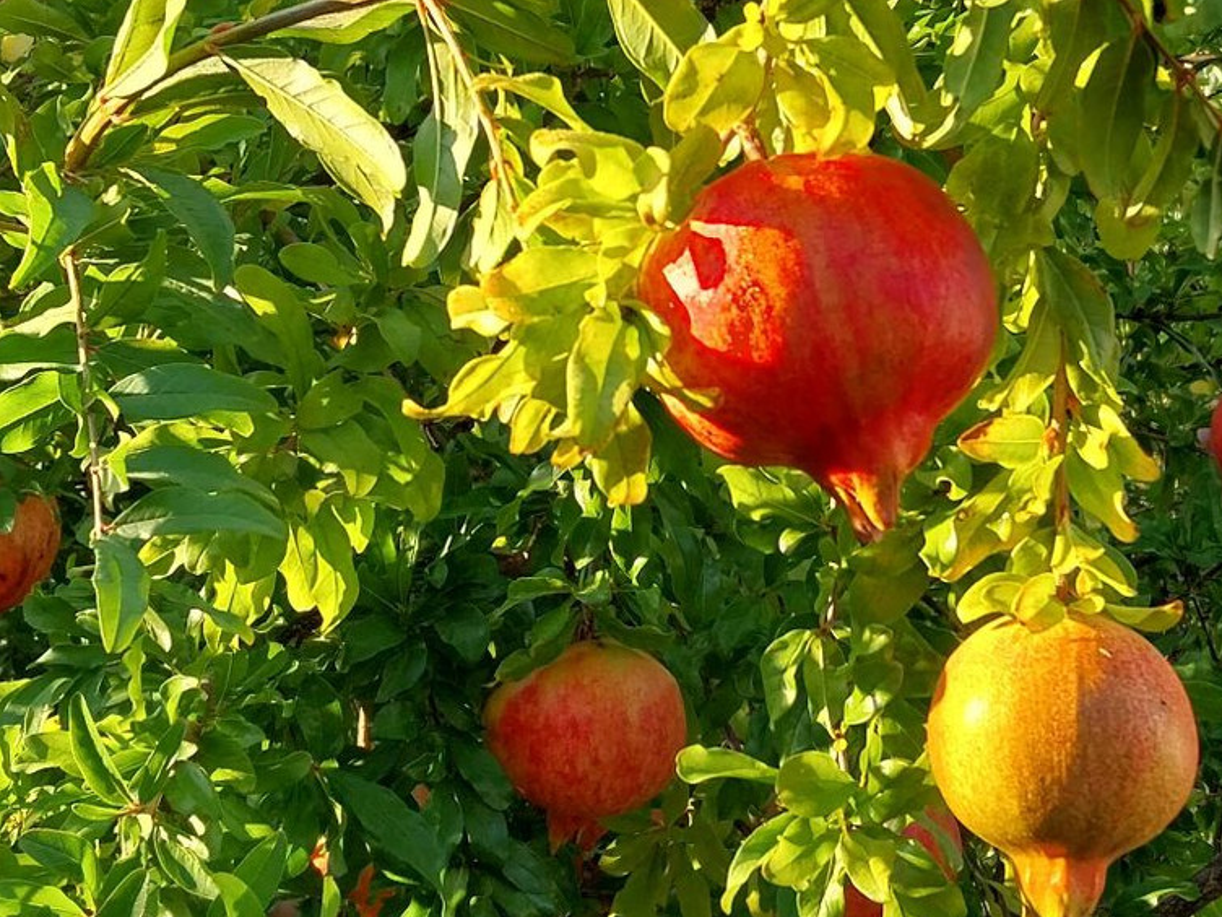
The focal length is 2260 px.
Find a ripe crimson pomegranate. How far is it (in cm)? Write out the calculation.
Position in the image: (824, 321)
Endpoints: (772, 158), (889, 525)
Size in the image = √((889 − 772)² + (525 − 158)²) = 385 px
Actual size ≈ 10.1 cm
Depth = focal length × actual size / size in the image = 2260 × 10.1 / 385 = 59.3 cm
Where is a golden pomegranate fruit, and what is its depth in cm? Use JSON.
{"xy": [1061, 753], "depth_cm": 66.9}
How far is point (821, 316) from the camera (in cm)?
57.8
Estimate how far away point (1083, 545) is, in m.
0.68
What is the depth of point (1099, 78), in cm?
62.9
